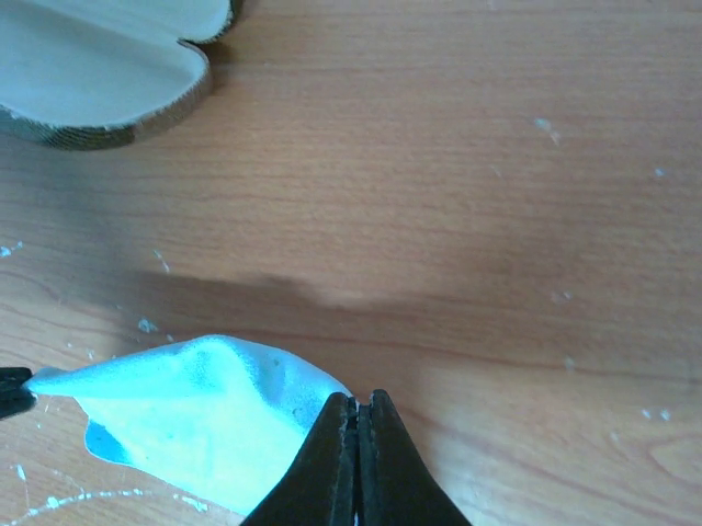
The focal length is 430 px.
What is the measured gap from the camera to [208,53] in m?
0.152

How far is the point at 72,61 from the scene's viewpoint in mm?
147

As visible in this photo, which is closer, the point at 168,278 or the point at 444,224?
the point at 444,224

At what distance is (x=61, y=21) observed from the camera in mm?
158

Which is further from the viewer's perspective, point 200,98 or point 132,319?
point 132,319

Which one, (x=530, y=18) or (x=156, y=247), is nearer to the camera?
(x=530, y=18)

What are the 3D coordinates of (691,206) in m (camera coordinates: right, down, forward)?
(0.087, -0.014, 0.108)

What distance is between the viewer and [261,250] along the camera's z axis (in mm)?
147

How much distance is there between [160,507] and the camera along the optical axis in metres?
0.162

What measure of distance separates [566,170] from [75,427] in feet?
0.671

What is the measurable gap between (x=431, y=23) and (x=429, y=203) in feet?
0.177

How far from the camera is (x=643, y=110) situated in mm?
111

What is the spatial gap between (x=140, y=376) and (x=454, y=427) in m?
0.096

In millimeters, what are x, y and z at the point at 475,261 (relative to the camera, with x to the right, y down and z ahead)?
(36, 0, 125)

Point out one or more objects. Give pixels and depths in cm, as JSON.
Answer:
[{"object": "cloth", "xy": [197, 406], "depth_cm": 13.8}, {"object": "open tan case", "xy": [99, 77], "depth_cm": 14.3}]

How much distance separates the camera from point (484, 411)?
0.125 m

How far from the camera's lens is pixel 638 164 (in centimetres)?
11.2

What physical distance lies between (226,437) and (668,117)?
6.22 inches
